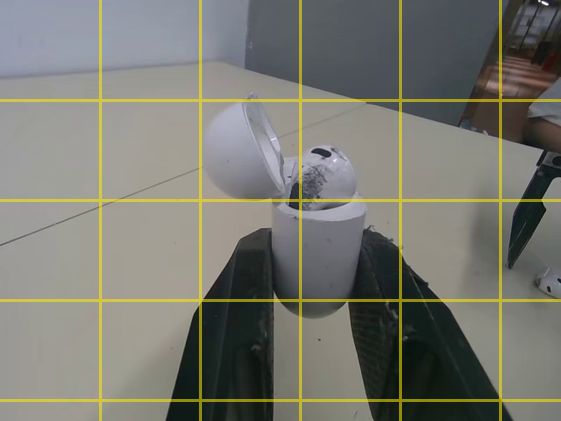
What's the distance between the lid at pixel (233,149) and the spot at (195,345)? around 3.6 cm
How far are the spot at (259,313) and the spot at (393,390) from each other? around 3.0 cm
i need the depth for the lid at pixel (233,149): around 6.7 cm
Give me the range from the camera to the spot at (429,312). around 6.4 cm
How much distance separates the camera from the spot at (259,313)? around 6.2 cm
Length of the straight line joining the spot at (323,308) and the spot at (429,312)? around 2.3 cm
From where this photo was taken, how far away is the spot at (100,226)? around 23.9 cm
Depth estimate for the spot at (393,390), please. around 6.5 cm
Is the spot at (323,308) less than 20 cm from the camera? yep
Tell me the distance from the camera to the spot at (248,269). around 6.8 cm
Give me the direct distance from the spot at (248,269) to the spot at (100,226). around 20.8 cm
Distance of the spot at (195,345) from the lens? around 6.0 cm
